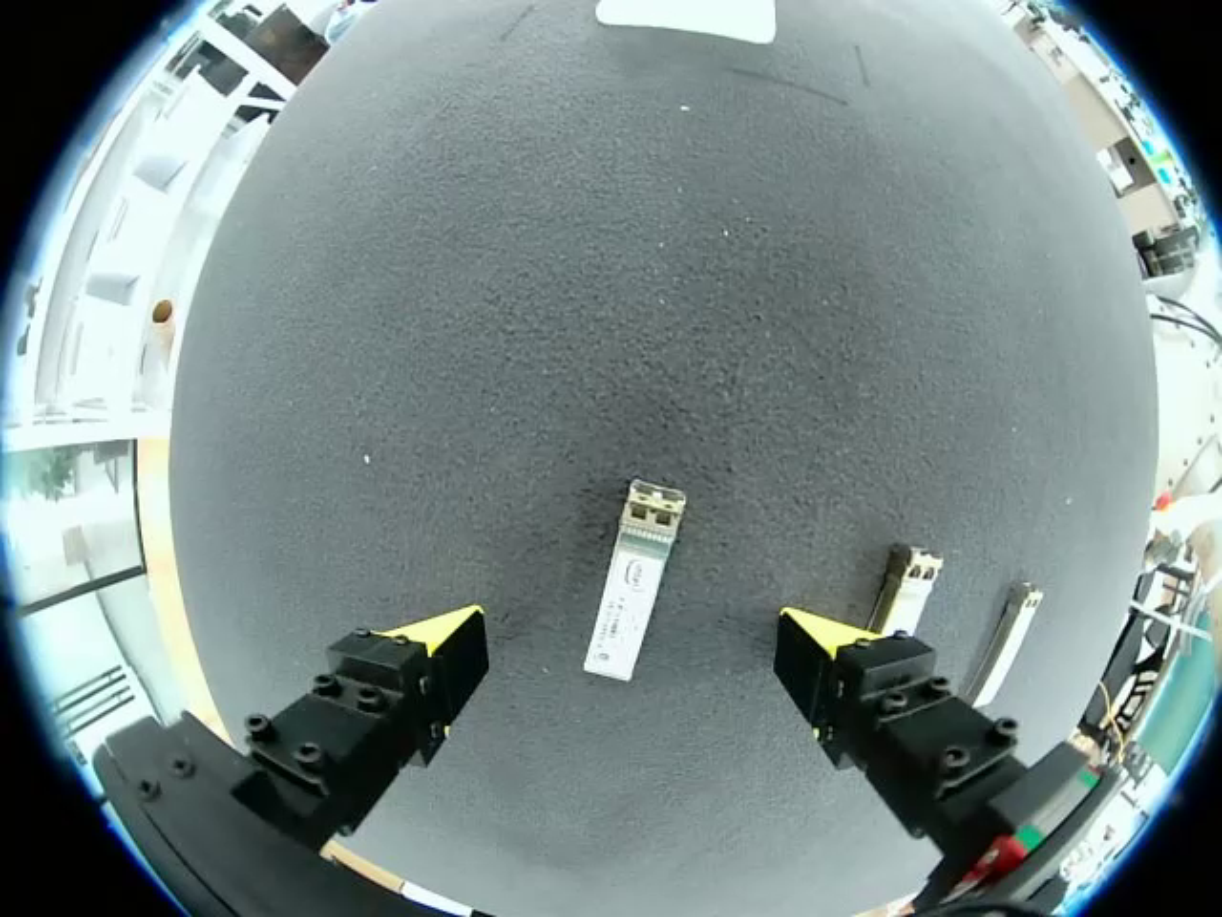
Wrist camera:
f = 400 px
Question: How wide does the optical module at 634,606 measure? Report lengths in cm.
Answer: 1.4 cm

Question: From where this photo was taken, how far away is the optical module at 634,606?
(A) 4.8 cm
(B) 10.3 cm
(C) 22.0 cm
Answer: (B)

